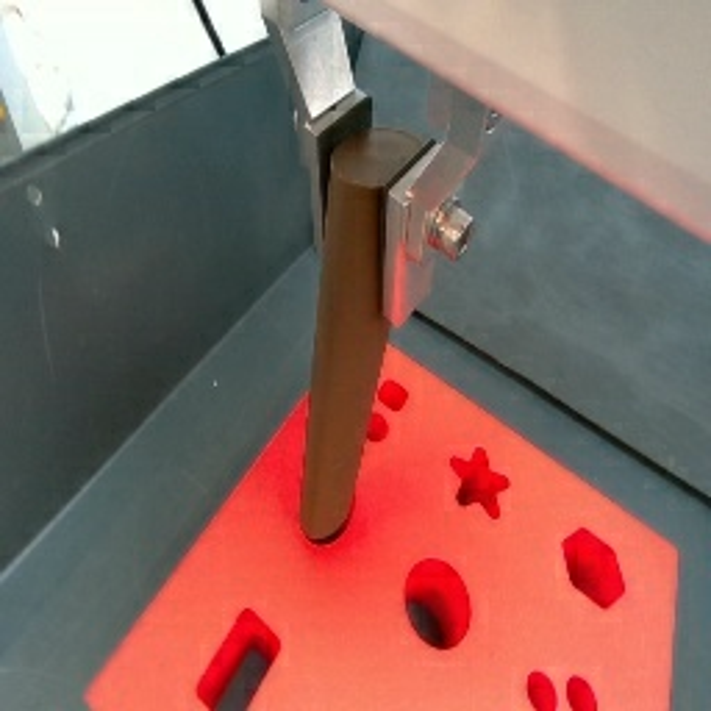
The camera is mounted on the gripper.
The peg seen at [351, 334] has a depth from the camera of 14 cm.
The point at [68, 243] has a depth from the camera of 25 cm.
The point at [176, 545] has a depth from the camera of 27 cm.
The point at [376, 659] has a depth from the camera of 21 cm.
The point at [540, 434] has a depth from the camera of 35 cm.
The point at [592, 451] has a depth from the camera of 35 cm.
